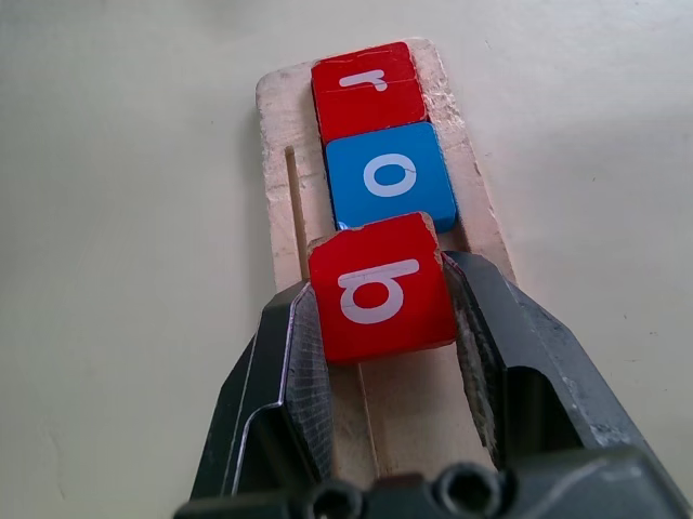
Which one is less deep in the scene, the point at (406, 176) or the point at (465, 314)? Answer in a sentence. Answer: Comparing how far the point at (406, 176) and the point at (465, 314) are from the camera, the nearer is the point at (465, 314).
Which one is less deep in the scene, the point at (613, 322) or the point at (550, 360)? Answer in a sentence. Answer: Comparing how far the point at (613, 322) and the point at (550, 360) are from the camera, the nearer is the point at (550, 360).
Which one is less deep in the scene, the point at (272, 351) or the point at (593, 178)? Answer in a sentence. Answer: Comparing how far the point at (272, 351) and the point at (593, 178) are from the camera, the nearer is the point at (272, 351).
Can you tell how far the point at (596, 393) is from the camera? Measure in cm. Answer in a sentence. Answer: From the viewpoint of this photo, the point at (596, 393) is 5.7 cm away.
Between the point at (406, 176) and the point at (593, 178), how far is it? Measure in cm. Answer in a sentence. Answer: From the point at (593, 178) to the point at (406, 176) it is 5.5 cm.
